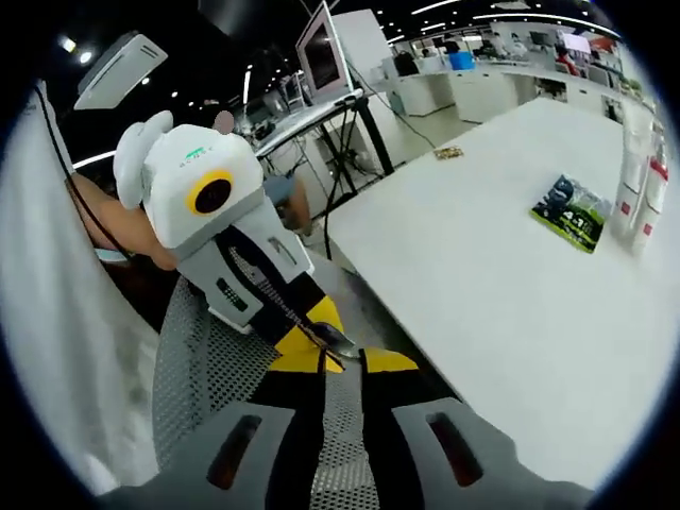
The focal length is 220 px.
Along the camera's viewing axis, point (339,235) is 377 mm out.
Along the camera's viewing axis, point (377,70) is 3258 mm out.
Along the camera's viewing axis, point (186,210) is 93 mm out.
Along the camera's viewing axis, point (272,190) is 1379 mm out.
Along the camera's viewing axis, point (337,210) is 437 mm out.
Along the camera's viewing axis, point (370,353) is 102 mm out.
